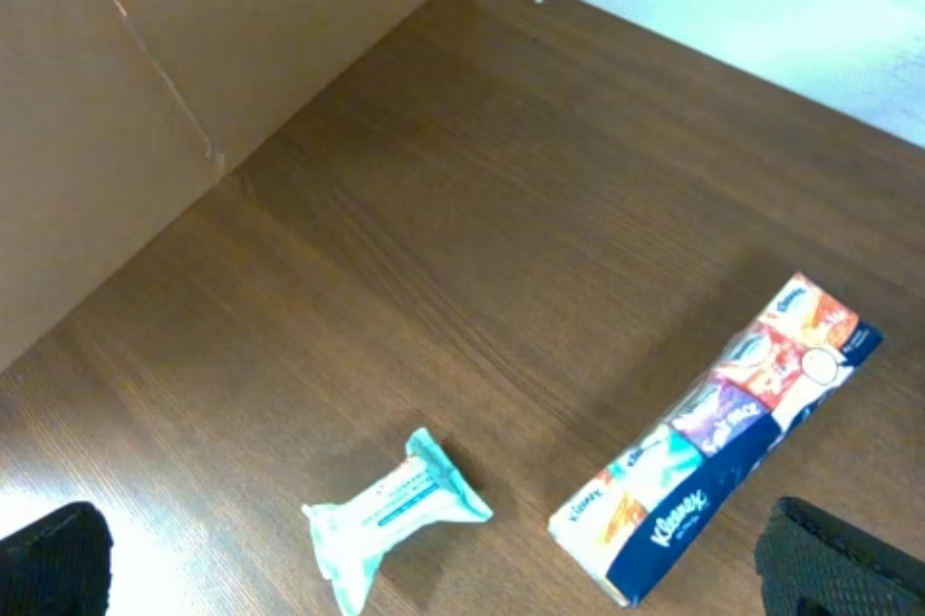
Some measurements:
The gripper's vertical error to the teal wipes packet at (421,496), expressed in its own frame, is 0.233 meters down.
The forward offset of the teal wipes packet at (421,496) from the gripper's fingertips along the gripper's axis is 0.266 meters.
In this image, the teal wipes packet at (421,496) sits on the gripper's left.
